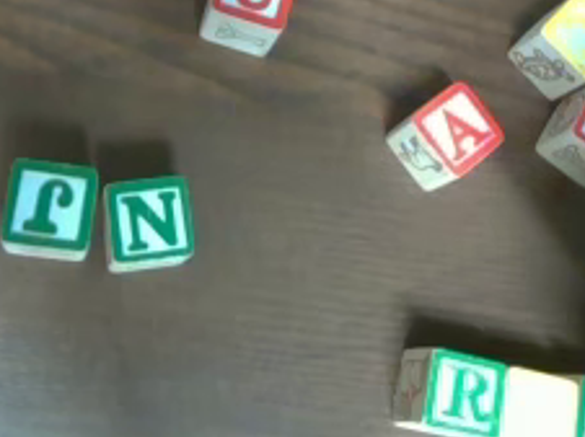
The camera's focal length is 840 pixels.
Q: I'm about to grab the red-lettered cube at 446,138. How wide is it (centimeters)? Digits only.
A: 3.9
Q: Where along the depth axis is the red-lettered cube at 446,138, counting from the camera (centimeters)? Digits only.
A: 33.1
